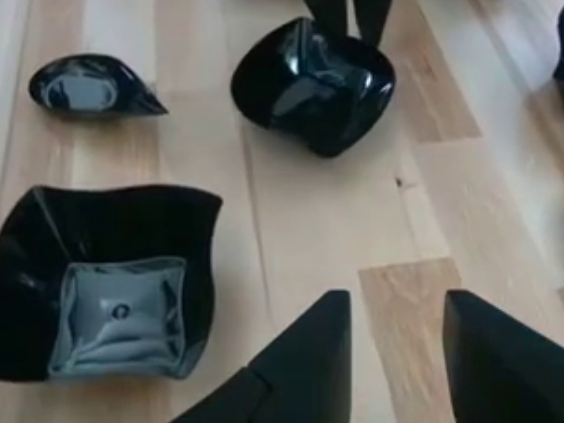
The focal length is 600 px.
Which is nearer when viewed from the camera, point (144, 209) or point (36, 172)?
point (144, 209)

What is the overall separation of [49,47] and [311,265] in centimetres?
22.3

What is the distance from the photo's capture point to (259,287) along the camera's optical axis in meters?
0.277

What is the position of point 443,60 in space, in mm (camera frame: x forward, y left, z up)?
(373, -103, 95)

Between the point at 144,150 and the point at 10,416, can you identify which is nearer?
the point at 10,416

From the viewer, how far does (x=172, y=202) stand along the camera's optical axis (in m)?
0.268

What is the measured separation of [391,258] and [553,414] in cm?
22.5

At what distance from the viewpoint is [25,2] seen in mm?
413

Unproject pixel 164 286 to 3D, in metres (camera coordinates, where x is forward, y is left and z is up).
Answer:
(0.274, 0.051, -0.033)

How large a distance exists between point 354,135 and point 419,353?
116 mm

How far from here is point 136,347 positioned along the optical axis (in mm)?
256

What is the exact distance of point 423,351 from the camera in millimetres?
255

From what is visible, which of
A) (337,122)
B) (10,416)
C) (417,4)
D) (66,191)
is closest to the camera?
(10,416)

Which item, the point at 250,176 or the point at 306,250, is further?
the point at 250,176

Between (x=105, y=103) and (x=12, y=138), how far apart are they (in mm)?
53

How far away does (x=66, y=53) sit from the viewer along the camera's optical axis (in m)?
0.380

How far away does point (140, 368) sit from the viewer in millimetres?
245

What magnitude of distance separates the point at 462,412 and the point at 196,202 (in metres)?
0.188

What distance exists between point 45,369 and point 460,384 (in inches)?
7.36

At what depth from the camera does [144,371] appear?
0.245 m

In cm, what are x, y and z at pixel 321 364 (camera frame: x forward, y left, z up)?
(7.5, -0.5, -1.9)

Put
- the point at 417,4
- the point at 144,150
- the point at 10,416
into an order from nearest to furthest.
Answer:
the point at 10,416 → the point at 144,150 → the point at 417,4

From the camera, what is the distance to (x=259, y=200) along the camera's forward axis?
1.009ft
